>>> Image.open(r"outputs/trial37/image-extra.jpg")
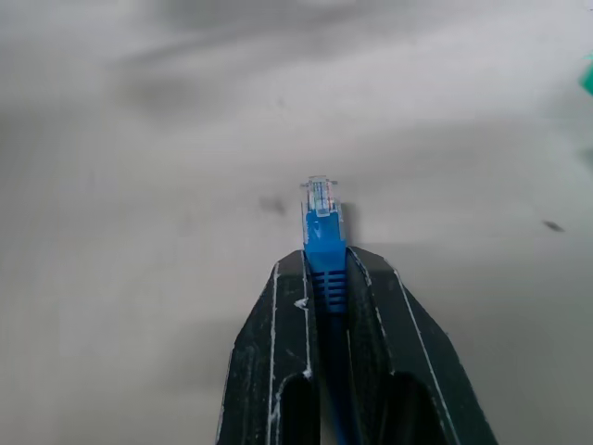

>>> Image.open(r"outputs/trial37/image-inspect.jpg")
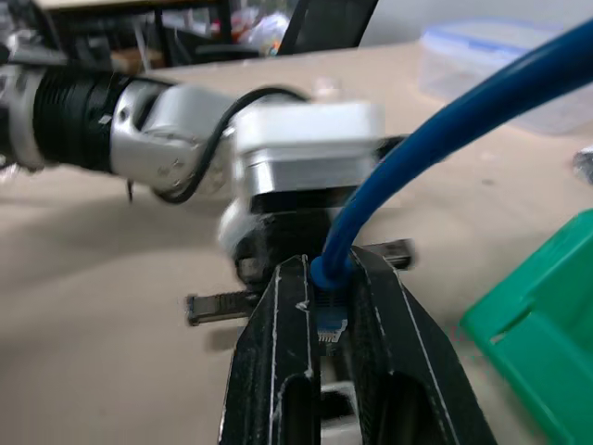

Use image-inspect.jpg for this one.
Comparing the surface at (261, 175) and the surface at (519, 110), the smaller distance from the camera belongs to the surface at (519, 110).
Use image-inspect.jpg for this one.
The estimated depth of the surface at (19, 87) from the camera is 18.2cm.
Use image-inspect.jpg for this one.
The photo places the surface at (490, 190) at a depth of 26.1cm.
